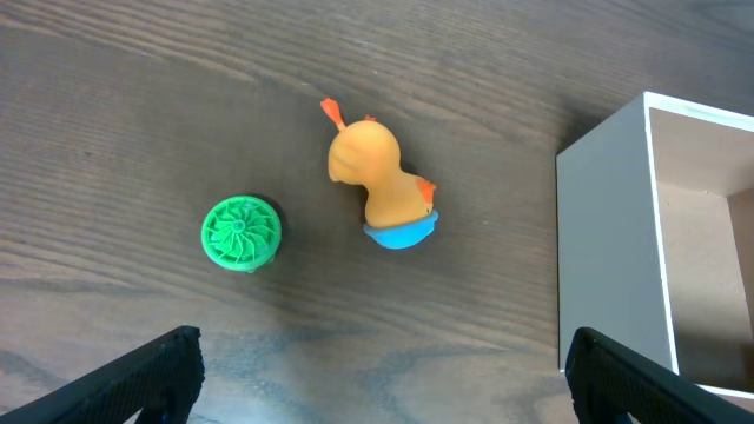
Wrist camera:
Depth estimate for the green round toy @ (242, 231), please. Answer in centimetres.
The green round toy @ (242, 231) sits about 25.4 centimetres away.
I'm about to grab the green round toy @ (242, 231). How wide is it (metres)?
Maybe 0.051 metres.
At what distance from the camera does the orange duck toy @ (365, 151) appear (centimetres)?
26.7 centimetres.
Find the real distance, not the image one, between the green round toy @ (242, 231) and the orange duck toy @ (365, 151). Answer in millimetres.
99 millimetres
